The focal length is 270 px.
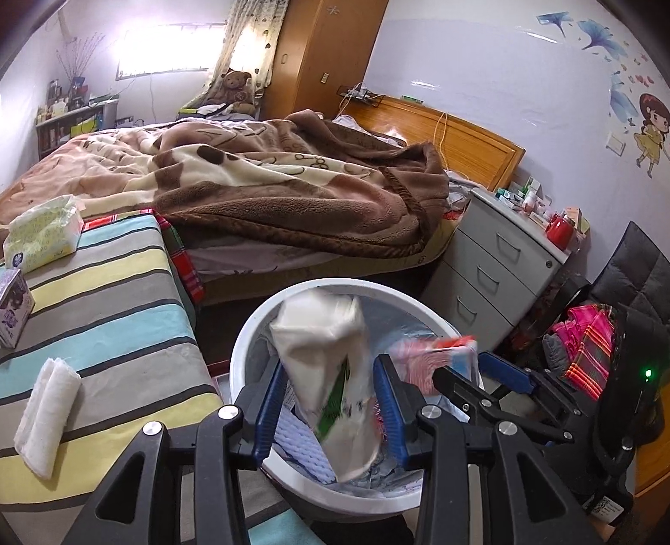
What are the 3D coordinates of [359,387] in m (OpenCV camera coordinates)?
(0.010, 0.046, 0.098)

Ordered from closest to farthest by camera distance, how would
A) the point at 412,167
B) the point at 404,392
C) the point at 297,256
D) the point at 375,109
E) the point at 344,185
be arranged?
1. the point at 404,392
2. the point at 297,256
3. the point at 344,185
4. the point at 412,167
5. the point at 375,109

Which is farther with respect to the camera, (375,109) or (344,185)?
(375,109)

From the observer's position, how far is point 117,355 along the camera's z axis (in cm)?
15.7

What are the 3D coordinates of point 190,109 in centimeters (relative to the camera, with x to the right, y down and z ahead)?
(-118.7, -138.9, 165.4)

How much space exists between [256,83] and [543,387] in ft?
8.940

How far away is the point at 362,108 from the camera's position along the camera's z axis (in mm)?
1650

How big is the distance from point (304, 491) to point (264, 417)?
0.332ft

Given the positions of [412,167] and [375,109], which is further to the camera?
[375,109]

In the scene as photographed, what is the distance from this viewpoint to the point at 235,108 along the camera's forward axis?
6.144 feet

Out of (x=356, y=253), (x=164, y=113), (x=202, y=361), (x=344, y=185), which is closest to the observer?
(x=202, y=361)

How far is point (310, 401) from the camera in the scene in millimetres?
97

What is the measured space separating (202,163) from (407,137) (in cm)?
125.4

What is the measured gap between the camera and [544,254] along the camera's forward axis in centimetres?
61.4

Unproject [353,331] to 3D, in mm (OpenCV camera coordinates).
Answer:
(7, 21, 94)

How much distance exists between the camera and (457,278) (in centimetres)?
89.7

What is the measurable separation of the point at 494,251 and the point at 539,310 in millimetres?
325

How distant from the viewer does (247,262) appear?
1.620ft

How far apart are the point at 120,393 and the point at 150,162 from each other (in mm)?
705

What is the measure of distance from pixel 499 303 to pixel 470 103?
113.4cm

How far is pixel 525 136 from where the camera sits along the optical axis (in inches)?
36.03

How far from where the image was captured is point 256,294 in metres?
0.546

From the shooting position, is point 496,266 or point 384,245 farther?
point 496,266
